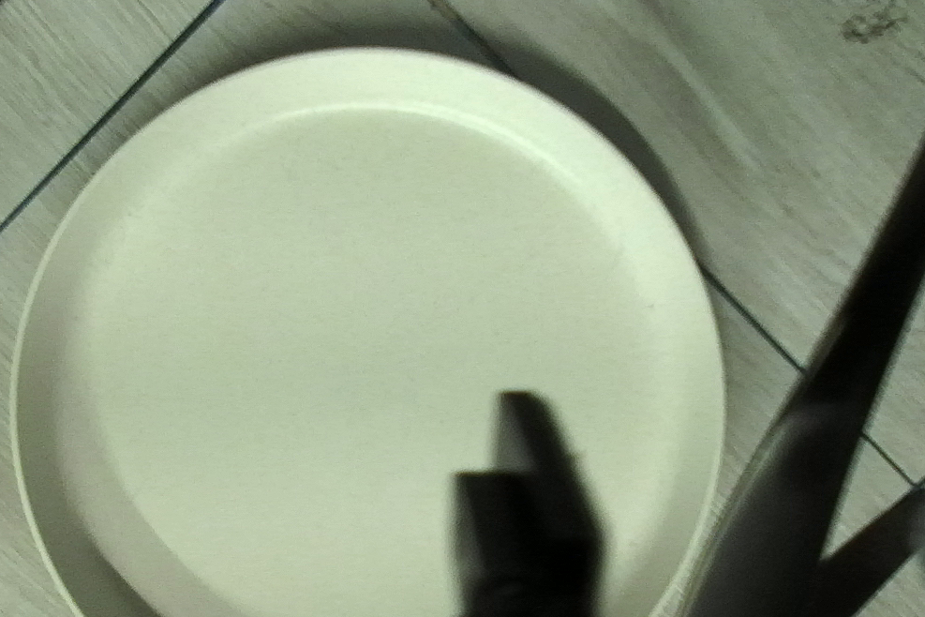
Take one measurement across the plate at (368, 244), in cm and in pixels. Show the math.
Real size: about 25.3 cm
Edges: (22, 495), (694, 264)
Apparent size = sqrt((694 - 22)^2 + (495 - 264)^2) = 711 px
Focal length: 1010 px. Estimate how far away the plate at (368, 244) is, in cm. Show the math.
Depth = focal length * real size / apparent size = 1010 * 25.3 / 711 = 35.9 cm
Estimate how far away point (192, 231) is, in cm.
38.0
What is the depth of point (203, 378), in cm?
38.3
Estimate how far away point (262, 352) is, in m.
0.381
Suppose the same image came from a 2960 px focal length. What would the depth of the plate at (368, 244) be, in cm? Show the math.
Depth = focal length * real size / apparent size = 2960 * 25.3 / 711 = 105.3 cm
